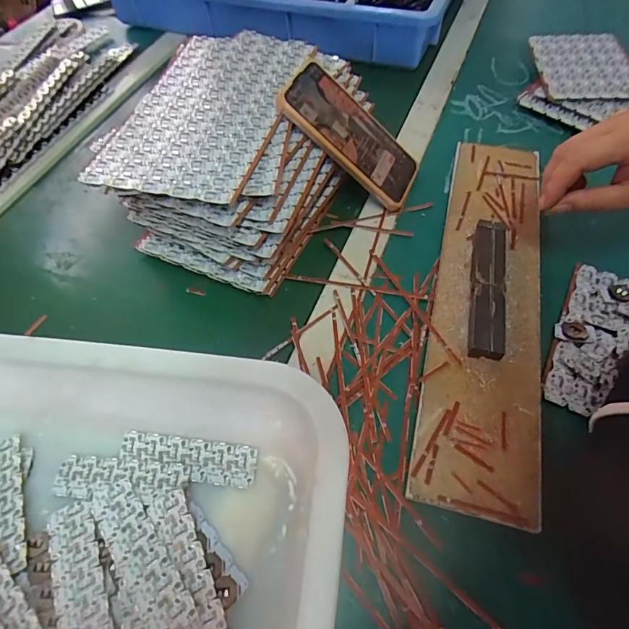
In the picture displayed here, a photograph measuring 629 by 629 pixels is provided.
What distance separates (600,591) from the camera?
26.9 centimetres

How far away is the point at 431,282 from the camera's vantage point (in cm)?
40.8

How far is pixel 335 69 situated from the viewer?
480mm

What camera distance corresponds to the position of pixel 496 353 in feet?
1.111

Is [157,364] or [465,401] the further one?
[465,401]

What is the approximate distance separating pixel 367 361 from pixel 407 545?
0.453ft

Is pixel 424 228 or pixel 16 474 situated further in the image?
pixel 424 228

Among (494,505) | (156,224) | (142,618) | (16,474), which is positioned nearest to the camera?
(142,618)

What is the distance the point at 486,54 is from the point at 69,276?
644 millimetres

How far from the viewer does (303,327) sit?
39.1cm

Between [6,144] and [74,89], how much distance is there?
0.134 metres

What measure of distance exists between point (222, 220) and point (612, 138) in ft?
1.029

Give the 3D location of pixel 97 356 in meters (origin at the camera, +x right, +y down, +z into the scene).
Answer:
(-0.143, 0.028, 0.285)

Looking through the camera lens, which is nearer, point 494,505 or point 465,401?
point 494,505

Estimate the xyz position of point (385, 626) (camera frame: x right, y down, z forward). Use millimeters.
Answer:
(44, 194, 268)

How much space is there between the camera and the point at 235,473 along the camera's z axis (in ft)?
1.037

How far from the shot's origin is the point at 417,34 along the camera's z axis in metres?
0.570

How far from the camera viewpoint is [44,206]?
1.681 feet

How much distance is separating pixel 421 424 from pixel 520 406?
0.262 feet

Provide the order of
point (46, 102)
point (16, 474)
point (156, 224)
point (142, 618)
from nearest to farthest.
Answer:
point (142, 618) < point (16, 474) < point (156, 224) < point (46, 102)

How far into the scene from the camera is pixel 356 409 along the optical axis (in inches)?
13.38

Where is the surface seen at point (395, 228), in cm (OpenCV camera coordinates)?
(8.6, -9.2, 45.6)

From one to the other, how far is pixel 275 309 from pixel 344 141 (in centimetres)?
18.5
